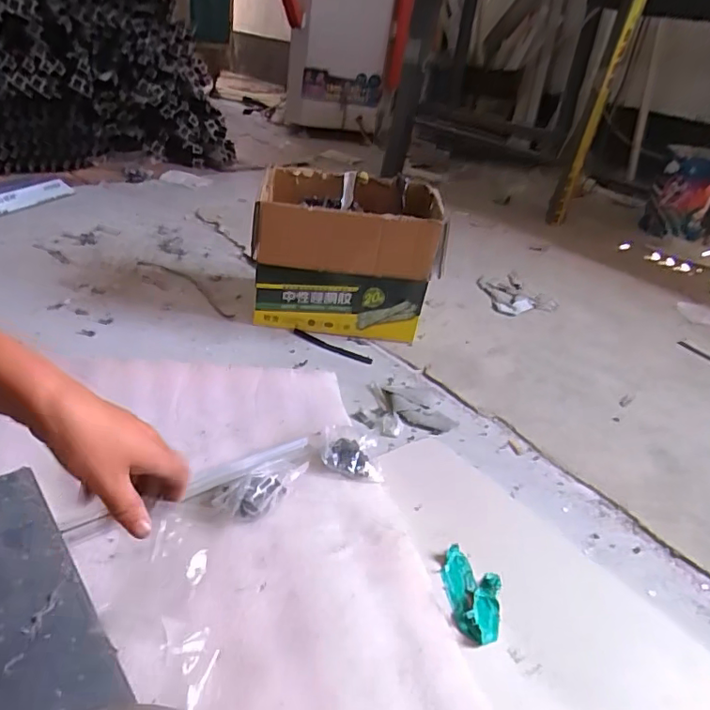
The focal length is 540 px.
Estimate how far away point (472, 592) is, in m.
0.577
